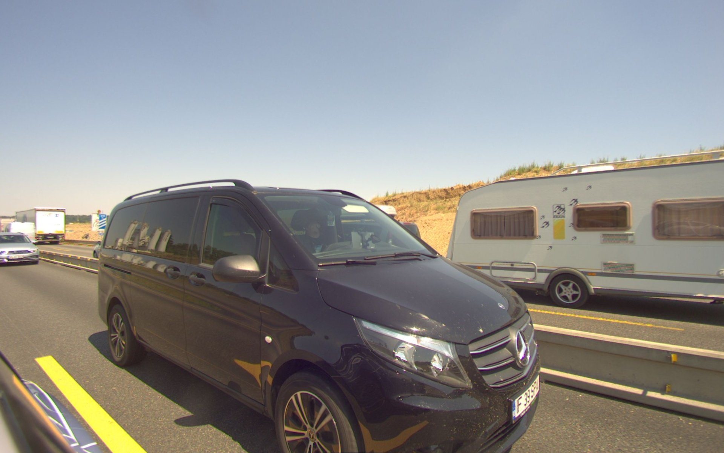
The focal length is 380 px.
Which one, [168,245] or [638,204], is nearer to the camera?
[168,245]

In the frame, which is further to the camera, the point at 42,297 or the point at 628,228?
the point at 42,297

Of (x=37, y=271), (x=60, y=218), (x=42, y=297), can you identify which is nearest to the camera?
(x=42, y=297)

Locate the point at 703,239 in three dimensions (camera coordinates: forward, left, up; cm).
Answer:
(571, -526, -21)

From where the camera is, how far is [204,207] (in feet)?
13.1

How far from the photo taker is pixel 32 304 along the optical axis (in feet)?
25.5

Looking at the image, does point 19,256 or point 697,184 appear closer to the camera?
point 697,184

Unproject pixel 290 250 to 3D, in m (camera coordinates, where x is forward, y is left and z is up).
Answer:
(3.72, 0.65, -0.25)

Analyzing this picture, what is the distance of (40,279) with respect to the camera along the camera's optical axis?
1212cm

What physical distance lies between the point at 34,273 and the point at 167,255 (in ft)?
45.6

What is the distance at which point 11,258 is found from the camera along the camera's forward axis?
58.1 feet

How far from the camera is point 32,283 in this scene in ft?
36.7

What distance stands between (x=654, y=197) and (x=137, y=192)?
756cm

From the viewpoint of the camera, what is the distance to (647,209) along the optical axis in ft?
24.1

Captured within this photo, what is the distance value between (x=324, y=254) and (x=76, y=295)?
825cm

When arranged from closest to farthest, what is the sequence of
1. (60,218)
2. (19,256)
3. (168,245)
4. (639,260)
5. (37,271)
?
(168,245)
(639,260)
(37,271)
(19,256)
(60,218)

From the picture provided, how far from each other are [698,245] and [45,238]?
5165cm

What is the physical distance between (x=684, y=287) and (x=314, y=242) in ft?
19.1

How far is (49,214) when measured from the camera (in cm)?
4045

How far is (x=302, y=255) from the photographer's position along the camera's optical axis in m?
3.67

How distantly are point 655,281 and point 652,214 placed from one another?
1.95 m

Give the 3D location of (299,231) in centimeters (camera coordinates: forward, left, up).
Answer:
(446, 68, -7)

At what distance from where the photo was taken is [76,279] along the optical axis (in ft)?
38.7
